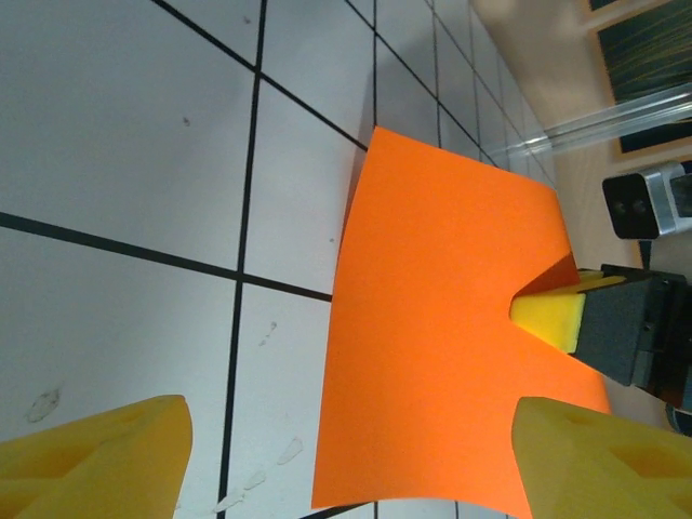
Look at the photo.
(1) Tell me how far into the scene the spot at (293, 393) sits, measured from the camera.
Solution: Close to 19.0 cm.
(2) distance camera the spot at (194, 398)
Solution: Its depth is about 15.2 cm.
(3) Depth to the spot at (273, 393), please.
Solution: I'd estimate 18.1 cm.
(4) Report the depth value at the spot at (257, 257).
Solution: Around 18.6 cm.
